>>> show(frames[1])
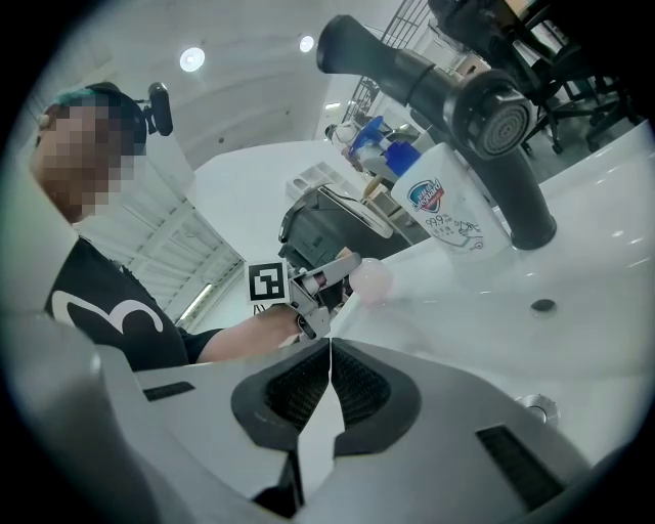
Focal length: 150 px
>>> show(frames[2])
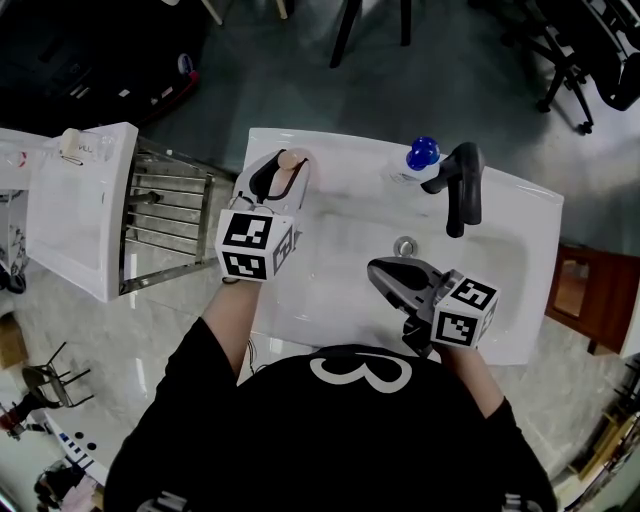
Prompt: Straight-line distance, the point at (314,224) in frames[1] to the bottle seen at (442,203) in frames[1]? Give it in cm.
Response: about 113 centimeters

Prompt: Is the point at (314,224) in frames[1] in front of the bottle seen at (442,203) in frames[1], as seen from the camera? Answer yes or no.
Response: no

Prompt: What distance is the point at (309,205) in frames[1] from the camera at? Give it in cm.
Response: about 116 centimeters

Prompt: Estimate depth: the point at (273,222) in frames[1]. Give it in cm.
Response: about 229 centimeters

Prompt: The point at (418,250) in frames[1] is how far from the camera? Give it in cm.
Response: about 25 centimeters

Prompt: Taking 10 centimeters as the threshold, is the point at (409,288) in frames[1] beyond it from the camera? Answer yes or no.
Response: yes

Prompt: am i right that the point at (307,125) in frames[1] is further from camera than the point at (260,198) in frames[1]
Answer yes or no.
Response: yes

